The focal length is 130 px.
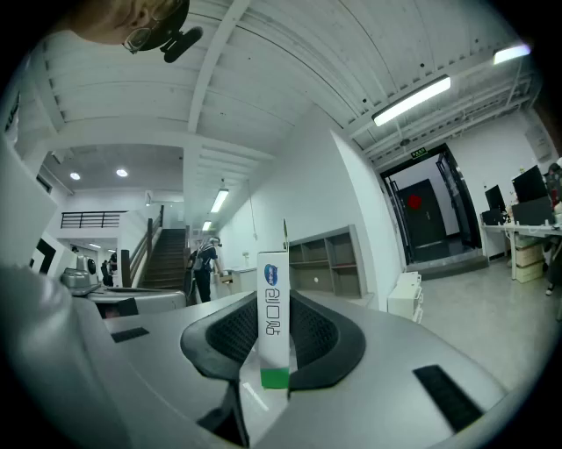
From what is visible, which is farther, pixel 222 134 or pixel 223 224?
pixel 223 224

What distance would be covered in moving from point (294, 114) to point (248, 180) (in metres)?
1.528

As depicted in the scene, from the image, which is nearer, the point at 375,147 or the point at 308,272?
the point at 308,272

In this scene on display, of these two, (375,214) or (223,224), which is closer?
(375,214)

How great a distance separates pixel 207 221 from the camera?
12.186ft

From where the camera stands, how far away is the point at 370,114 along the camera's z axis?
1.314 m

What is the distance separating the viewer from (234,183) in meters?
2.673

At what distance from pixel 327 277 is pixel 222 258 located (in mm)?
3819

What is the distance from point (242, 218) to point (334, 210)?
208.1 cm

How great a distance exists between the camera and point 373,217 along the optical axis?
3.810ft

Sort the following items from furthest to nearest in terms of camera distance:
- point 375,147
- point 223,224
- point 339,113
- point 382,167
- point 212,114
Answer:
1. point 223,224
2. point 382,167
3. point 375,147
4. point 339,113
5. point 212,114

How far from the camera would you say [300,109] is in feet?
4.359

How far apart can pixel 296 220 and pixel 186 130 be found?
5.402 feet

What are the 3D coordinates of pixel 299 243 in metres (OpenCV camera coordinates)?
(0.214, 0.200, 1.402)

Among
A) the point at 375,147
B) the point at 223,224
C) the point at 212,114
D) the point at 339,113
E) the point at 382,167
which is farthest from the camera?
the point at 223,224

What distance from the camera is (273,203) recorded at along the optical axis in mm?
1942

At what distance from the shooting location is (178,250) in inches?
143.59

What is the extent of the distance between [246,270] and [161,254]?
3512 millimetres

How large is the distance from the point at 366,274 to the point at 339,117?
1990mm

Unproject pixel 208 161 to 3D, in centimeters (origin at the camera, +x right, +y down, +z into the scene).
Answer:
(-117.3, -103.9, 190.8)

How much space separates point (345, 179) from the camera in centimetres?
109.3

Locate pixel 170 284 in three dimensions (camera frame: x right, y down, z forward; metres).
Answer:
(-2.859, 1.570, 2.720)

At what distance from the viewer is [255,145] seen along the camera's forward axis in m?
1.803
